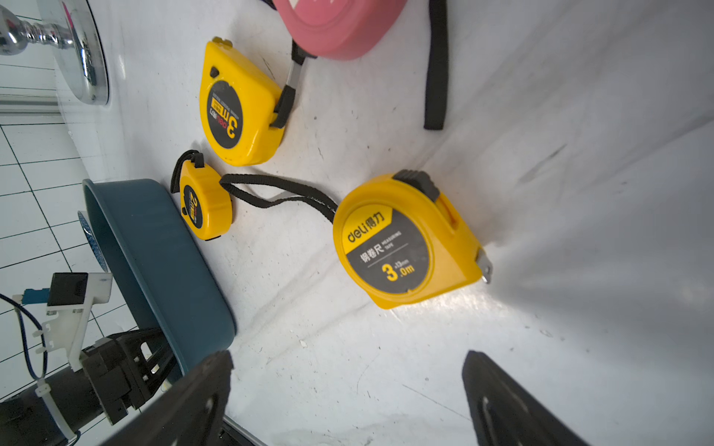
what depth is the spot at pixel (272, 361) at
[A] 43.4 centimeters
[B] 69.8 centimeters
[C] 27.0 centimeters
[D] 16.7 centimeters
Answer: [C] 27.0 centimeters
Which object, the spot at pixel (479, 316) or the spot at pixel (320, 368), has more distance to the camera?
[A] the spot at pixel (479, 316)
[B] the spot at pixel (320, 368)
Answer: [B] the spot at pixel (320, 368)
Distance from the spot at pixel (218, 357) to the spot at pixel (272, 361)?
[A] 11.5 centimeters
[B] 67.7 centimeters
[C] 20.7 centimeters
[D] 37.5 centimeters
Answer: [C] 20.7 centimeters
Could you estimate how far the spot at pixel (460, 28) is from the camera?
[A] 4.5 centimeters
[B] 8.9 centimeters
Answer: [B] 8.9 centimeters
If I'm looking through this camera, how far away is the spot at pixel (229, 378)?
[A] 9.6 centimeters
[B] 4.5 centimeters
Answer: [A] 9.6 centimeters
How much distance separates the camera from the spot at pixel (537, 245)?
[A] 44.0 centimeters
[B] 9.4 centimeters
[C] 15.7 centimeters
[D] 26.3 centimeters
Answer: [B] 9.4 centimeters
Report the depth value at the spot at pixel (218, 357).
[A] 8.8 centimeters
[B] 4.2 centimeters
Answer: [A] 8.8 centimeters
